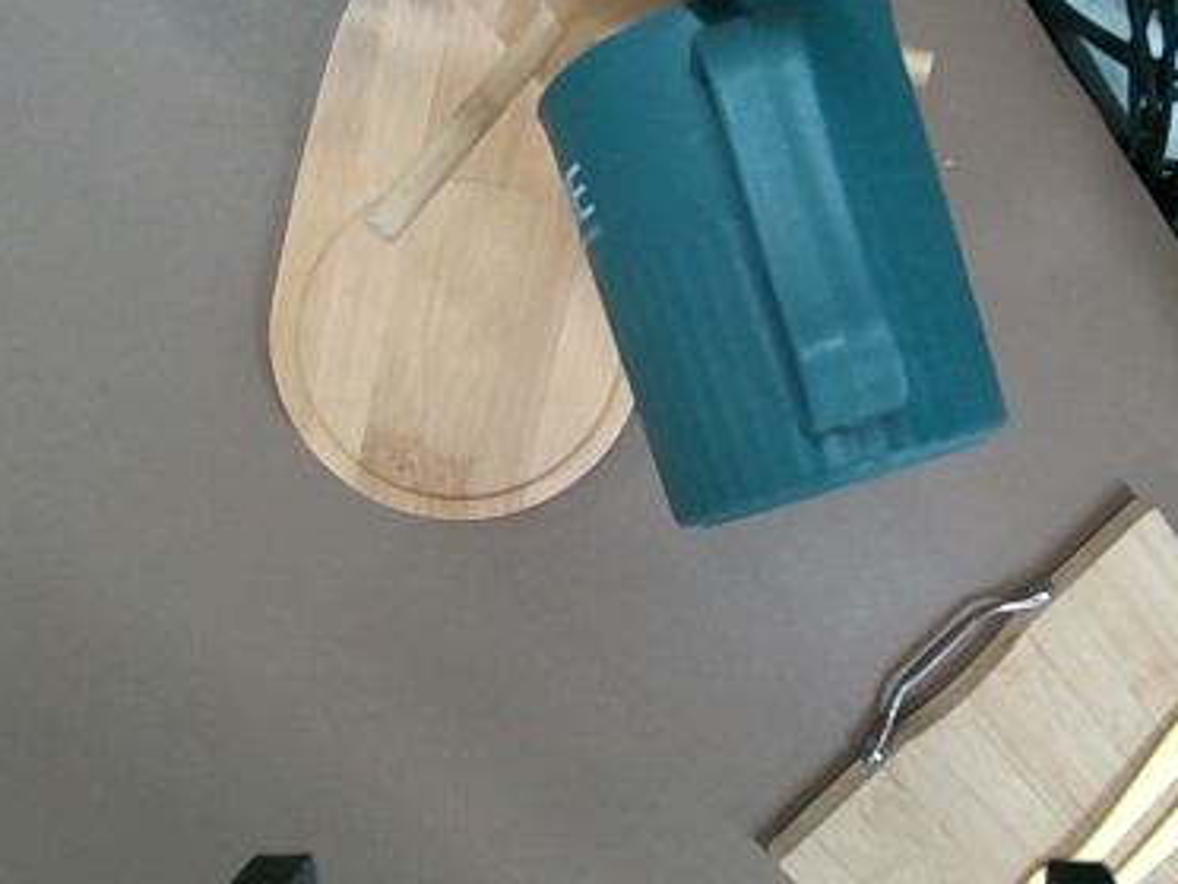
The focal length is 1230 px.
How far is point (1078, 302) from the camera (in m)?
0.54
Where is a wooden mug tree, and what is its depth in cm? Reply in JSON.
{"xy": [441, 350], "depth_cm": 45.3}
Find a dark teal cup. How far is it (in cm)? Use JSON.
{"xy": [742, 150], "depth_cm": 21.3}
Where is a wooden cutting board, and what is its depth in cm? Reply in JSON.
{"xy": [919, 847], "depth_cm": 57.2}
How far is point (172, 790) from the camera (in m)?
0.47
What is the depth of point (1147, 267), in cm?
55.0
